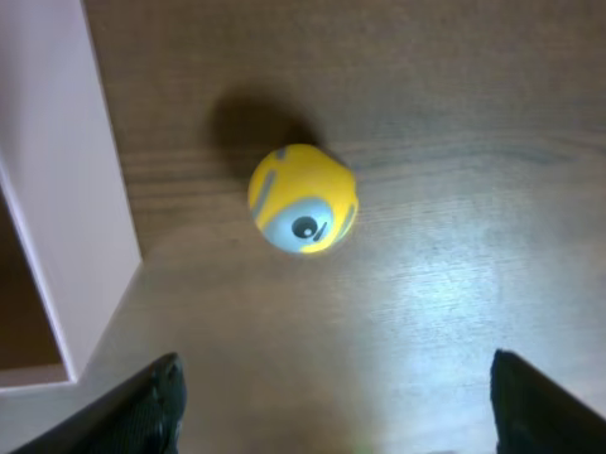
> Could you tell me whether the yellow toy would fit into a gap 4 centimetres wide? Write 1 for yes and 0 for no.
0
